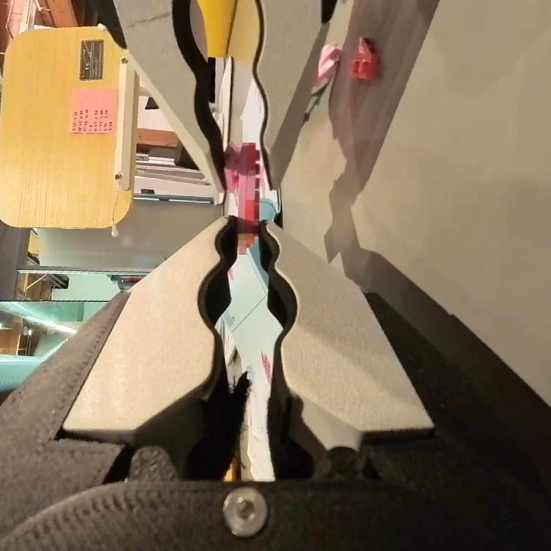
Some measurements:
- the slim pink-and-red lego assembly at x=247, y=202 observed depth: 14.5 cm.
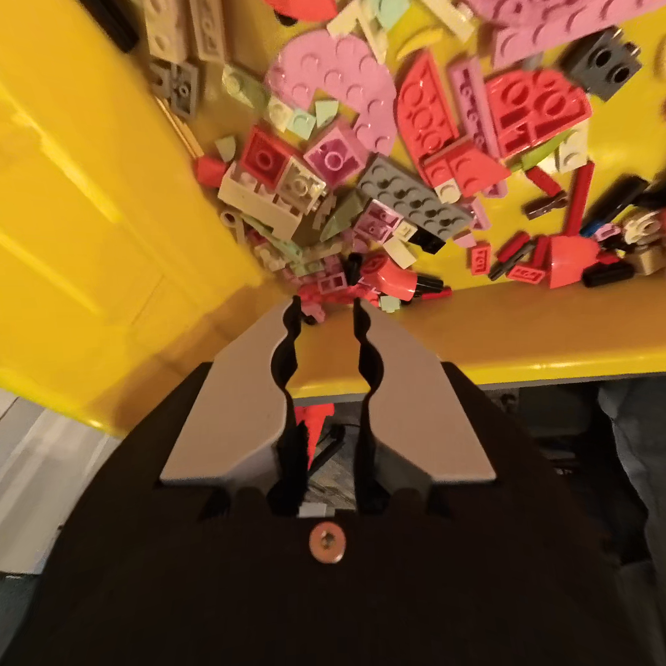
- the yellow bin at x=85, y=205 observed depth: 8.5 cm.
